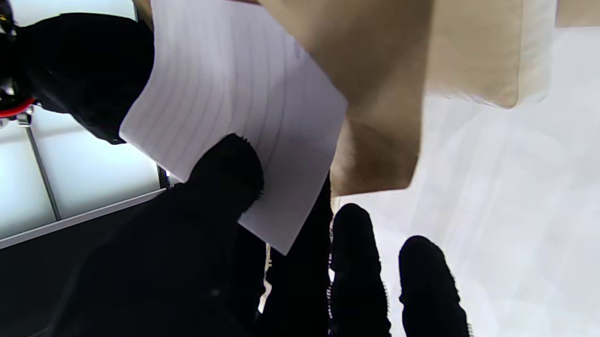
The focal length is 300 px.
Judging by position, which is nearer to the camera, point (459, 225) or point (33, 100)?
point (33, 100)

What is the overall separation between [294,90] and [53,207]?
3.69 m

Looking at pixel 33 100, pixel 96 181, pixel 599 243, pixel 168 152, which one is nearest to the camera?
pixel 168 152

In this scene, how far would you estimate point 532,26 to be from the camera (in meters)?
0.37

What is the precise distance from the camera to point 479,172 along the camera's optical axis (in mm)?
432

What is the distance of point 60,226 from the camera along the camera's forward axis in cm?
292.1

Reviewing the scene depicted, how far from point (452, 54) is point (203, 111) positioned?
1.422 ft

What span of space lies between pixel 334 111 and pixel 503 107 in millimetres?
378

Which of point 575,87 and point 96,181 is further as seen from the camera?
point 96,181

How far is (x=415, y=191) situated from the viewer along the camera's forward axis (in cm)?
51.8

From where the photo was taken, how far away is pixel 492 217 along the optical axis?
16.61 inches

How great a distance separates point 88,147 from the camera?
2.92m

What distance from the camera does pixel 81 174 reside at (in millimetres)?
2958

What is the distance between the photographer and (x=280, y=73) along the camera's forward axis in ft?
0.41

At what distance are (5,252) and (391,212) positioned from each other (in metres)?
3.47

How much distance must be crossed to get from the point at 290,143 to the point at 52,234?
12.151ft

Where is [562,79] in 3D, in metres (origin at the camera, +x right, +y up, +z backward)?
(0.300, 0.102, -0.349)

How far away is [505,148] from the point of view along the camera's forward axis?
403mm

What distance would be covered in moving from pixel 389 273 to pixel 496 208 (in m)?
0.24

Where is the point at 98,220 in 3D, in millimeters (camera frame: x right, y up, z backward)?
(-2167, -561, -3166)

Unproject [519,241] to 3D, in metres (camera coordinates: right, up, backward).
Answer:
(0.294, -0.098, -0.398)

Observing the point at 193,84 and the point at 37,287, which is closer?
the point at 193,84

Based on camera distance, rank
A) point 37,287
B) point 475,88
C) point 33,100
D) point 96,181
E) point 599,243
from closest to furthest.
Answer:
point 33,100, point 599,243, point 475,88, point 37,287, point 96,181
